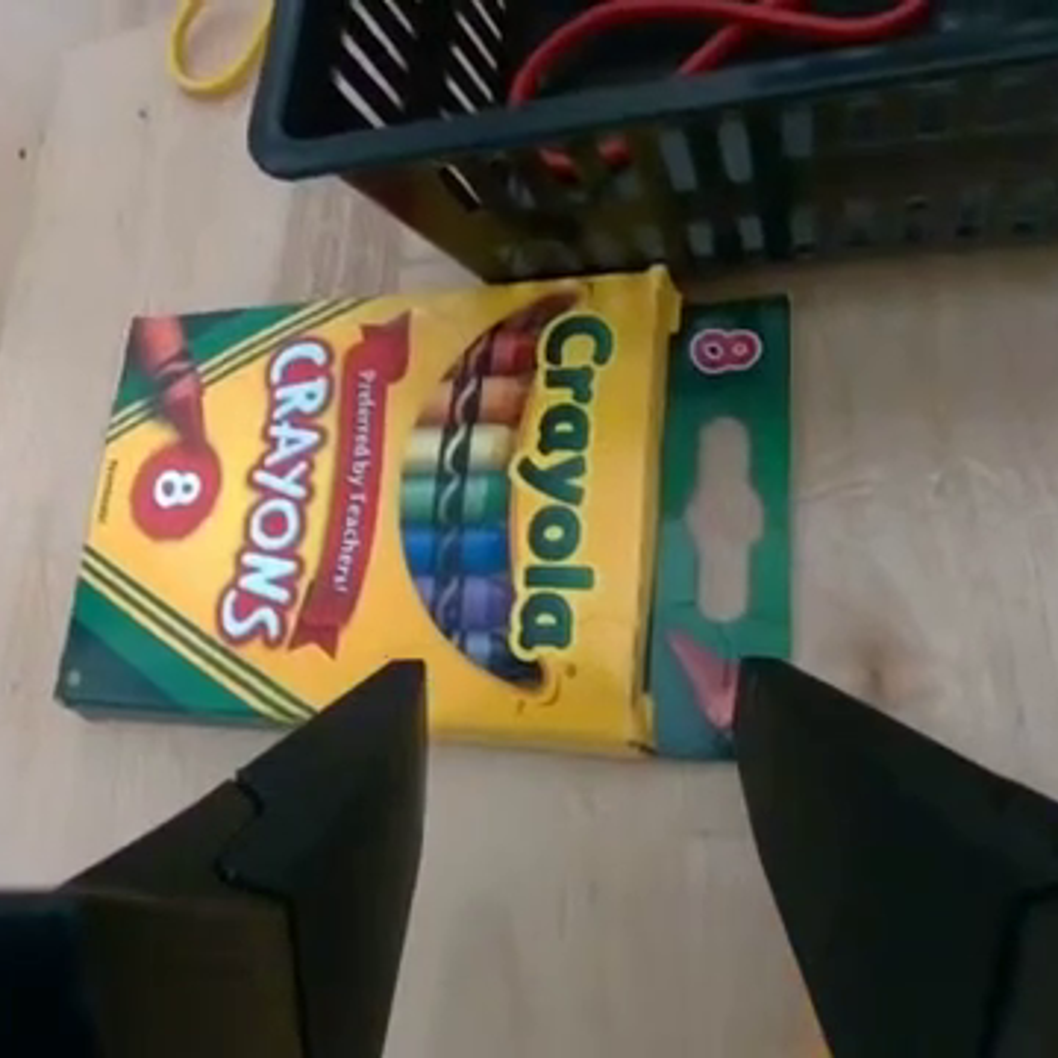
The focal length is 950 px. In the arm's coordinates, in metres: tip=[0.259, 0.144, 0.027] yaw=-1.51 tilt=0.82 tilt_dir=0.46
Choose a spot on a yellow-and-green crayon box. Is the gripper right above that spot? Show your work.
Yellow-and-green crayon box: pixel (380, 474)
Spot straight below the gripper: (614, 717)
Error right in the image ≈ -0.033 m
Error up in the image ≈ 0.038 m
Image right, in the arm's axes = (cos(yaw), sin(yaw)) = (cos(-1.51), sin(-1.51)) = (0.061, -0.998)
Image up, in the arm's axes = (-sin(yaw), cos(yaw)) = (0.998, 0.061)
Move = error right × image right + error up × image up = -0.033 × (0.061, -0.998) + 0.038 × (0.998, 0.061) = (0.036, 0.035) m
New position = tip + move = (0.259, 0.144) + (0.036, 0.035) = (0.295, 0.179) m
Distance to move = √(0.036² + 0.035²) = 0.050 m
Lined up (within 0.02 m)? 0.050 ≥ 0.02, so no
